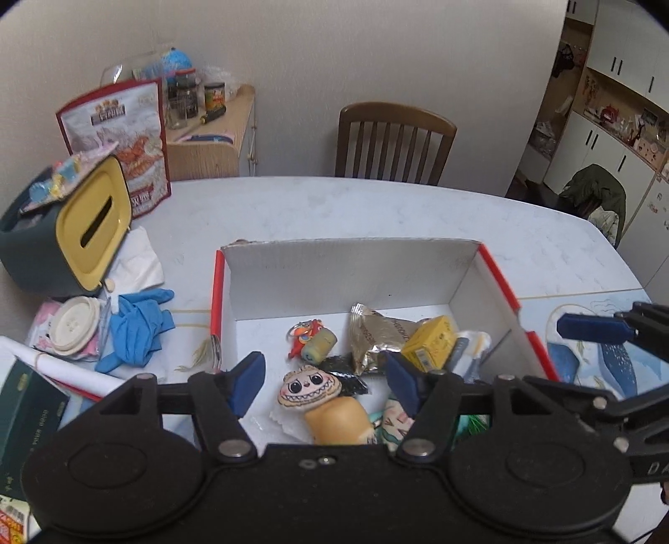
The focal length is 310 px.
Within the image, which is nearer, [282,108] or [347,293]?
[347,293]

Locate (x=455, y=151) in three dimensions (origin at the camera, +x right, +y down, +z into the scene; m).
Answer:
(0.565, -0.595, 1.218)

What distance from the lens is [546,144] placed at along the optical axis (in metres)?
2.142

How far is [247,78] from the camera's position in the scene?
89.1 centimetres

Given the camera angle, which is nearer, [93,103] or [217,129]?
[93,103]

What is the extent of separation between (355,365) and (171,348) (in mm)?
200

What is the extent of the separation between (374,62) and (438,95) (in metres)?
0.298

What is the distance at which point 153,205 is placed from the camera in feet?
1.516

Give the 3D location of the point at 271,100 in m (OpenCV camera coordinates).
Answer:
(-0.204, -0.667, 0.971)

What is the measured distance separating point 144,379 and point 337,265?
0.784 feet

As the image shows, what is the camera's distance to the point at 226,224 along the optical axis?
1.502 ft

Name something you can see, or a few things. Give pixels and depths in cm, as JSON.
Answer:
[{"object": "table", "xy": [376, 209], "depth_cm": 52.2}]

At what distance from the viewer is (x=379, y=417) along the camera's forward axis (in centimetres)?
26.5

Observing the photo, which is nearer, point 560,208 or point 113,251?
point 113,251

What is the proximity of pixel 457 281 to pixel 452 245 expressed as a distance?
0.062 m

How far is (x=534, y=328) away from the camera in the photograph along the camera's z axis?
38.1cm

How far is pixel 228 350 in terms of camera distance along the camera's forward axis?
0.256 metres

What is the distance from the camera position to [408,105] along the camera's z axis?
95.9cm
